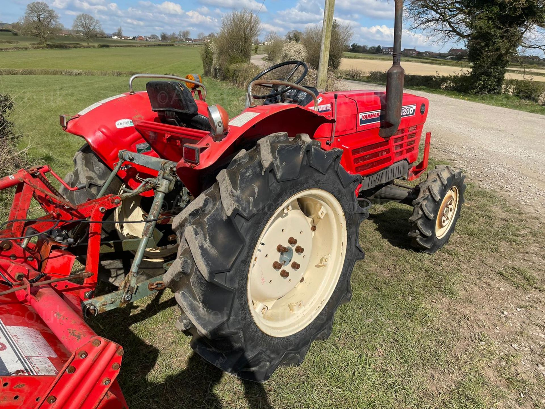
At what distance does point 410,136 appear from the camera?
3.53 meters

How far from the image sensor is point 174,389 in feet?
6.13

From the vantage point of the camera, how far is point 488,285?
9.50 ft

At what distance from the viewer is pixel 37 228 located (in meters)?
1.75

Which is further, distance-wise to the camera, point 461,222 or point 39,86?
point 39,86

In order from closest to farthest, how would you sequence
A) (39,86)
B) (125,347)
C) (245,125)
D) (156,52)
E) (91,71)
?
(245,125), (125,347), (39,86), (91,71), (156,52)

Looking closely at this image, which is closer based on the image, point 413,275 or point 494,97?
point 413,275

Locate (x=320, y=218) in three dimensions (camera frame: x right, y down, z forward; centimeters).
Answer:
(28, 8, 208)

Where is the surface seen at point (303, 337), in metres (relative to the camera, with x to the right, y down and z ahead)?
(0.17, 0.72, 1.93)

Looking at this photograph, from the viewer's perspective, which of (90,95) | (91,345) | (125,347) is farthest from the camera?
(90,95)

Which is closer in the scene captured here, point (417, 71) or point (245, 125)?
point (245, 125)

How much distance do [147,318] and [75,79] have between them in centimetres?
2113

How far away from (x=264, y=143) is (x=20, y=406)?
1.25m

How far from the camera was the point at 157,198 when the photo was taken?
5.62ft

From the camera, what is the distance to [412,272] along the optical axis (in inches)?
118

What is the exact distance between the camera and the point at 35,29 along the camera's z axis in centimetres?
4844

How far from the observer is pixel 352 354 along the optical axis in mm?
2117

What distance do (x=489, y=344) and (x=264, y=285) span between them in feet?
5.09

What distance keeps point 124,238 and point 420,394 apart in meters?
2.05

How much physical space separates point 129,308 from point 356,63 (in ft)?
116

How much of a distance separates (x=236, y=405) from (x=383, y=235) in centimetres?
237

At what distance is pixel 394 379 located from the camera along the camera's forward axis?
1.97 metres

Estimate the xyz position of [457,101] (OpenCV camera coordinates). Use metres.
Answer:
(7.51, -4.17, 14.45)
